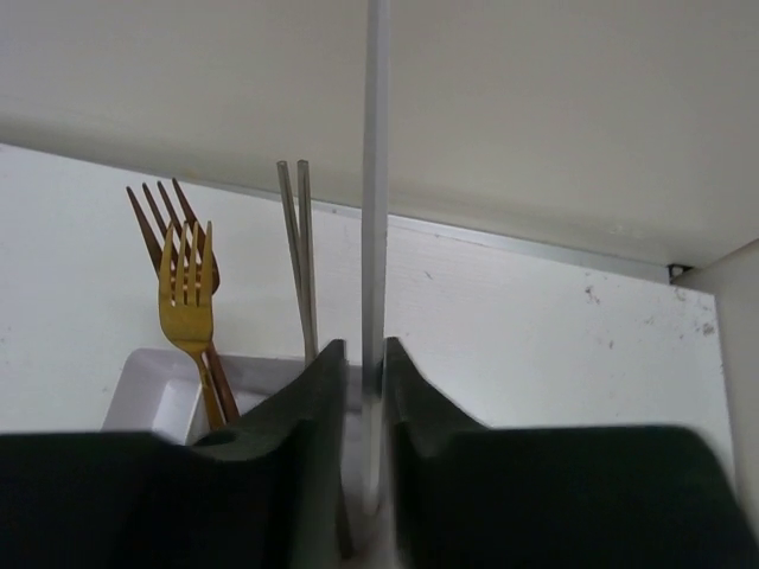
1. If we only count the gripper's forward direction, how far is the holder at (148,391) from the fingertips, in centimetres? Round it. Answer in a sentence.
Along where the gripper points, the separation between its tips and the holder at (148,391) is 5 centimetres.
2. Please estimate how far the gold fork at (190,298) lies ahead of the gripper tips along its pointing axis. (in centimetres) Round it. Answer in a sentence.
Along where the gripper points, the separation between its tips and the gold fork at (190,298) is 4 centimetres.
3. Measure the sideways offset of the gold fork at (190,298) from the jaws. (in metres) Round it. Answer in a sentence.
Measured left/right from the fingertips, the gold fork at (190,298) sits 0.07 metres to the left.
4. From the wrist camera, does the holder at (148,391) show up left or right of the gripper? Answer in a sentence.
The side of the gripper that the holder at (148,391) is on is the left.
